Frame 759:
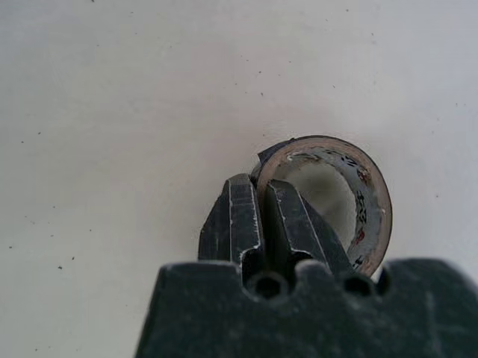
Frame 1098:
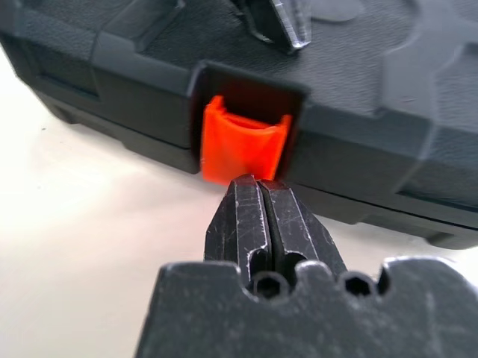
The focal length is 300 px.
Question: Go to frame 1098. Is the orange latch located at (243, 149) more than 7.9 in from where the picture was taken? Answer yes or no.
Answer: No.

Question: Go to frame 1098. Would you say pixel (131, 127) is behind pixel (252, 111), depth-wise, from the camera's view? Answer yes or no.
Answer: Yes.

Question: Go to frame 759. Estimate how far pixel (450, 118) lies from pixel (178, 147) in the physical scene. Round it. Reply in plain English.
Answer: About 5 in, straight-line.

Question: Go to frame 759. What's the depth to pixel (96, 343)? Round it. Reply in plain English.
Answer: Approximately 4 in.

